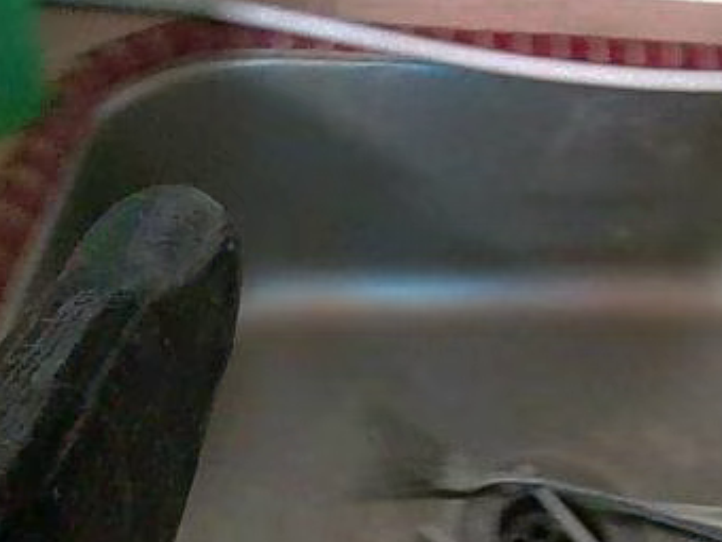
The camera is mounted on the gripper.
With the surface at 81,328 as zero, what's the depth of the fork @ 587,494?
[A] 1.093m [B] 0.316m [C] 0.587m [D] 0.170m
B
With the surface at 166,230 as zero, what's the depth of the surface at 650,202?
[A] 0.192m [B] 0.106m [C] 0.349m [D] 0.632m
C
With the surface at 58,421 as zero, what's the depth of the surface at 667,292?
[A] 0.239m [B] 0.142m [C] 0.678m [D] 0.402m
D
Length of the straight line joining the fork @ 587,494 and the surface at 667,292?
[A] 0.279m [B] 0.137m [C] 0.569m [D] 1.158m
B
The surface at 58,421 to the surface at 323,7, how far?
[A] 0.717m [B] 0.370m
B
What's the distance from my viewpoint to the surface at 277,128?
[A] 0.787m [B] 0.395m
B
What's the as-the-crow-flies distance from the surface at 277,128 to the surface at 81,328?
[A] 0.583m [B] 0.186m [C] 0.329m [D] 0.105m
C
